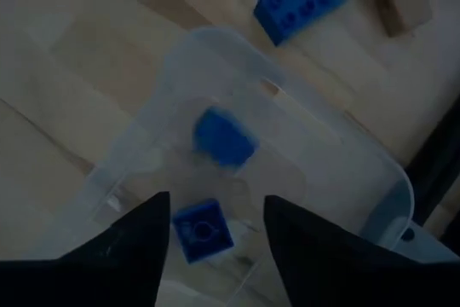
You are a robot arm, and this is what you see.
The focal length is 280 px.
If the end effector wanted to touch the small blue block near (x=204, y=234), how should it shift along each of its own axes?
=> left: 4 millimeters, then down: 55 millimeters, then forward: 53 millimeters
Measured only along the gripper's pointing direction, how far away from the fingertips is the square blue block near (x=222, y=140)?
=> around 74 millimeters
How far sideways must you move the gripper to be aligned with the square blue block near (x=222, y=140)?
=> right: 8 millimeters
